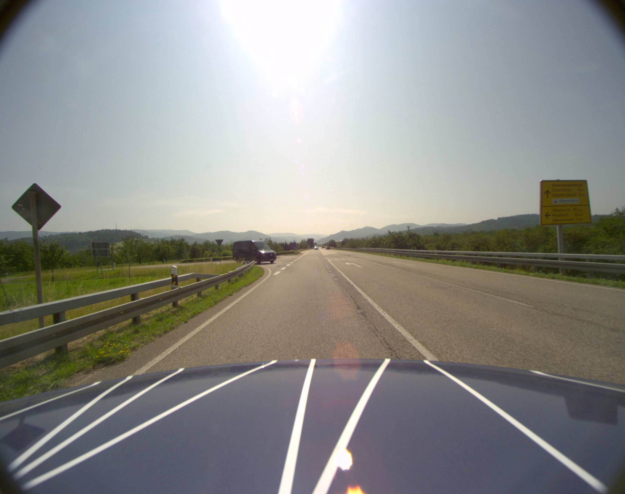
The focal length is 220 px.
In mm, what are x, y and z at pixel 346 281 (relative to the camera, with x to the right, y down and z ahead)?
(1450, 1438, 9821)

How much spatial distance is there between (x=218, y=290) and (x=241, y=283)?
55.9 inches

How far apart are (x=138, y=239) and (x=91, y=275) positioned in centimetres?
3455

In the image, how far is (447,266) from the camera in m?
14.7

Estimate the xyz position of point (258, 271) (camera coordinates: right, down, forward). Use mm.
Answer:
(-3669, 1475, 14586)

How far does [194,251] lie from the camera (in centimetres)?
6151

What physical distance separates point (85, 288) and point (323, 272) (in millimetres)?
16652

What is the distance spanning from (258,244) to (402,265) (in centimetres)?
1438

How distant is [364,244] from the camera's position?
67.0 metres

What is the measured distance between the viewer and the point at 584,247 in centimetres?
2199

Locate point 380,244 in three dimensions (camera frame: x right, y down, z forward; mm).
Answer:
(14652, -1119, 47970)

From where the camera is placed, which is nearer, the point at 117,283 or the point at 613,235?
the point at 117,283

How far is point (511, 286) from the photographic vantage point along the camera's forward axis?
7.59 meters

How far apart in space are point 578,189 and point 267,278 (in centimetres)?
1532

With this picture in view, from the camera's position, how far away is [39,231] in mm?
3742

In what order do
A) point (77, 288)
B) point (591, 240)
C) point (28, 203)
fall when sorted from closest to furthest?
point (28, 203) < point (77, 288) < point (591, 240)

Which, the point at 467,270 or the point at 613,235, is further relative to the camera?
the point at 613,235

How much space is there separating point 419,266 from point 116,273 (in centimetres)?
3174

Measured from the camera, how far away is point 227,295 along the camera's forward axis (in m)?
7.76

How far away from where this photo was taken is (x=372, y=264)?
17.1 meters

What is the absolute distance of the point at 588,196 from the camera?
9.85m

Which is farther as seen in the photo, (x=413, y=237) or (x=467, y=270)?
(x=413, y=237)

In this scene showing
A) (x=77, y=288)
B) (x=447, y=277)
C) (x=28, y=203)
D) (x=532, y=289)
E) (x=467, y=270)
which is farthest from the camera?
(x=77, y=288)
